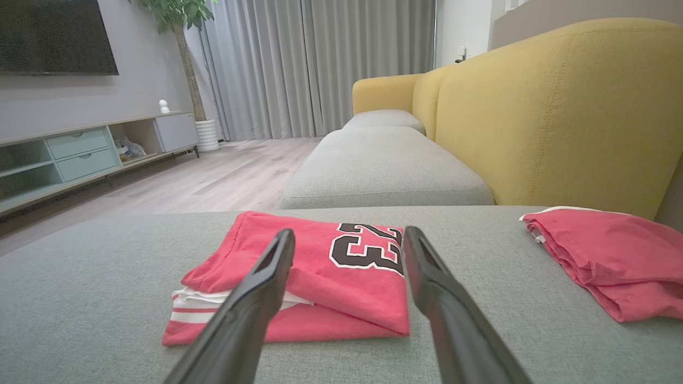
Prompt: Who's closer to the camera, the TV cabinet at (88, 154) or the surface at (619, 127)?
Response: The surface at (619, 127).

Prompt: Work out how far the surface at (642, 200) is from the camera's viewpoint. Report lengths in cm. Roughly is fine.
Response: Approx. 52 cm.

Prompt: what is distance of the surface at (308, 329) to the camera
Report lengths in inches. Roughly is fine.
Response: Approx. 8 in.

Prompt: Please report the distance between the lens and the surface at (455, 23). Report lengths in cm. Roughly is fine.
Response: Approx. 230 cm.

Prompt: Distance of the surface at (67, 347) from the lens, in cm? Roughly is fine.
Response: Approx. 23 cm.

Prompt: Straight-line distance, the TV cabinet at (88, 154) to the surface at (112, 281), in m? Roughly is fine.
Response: Approx. 2.14 m.

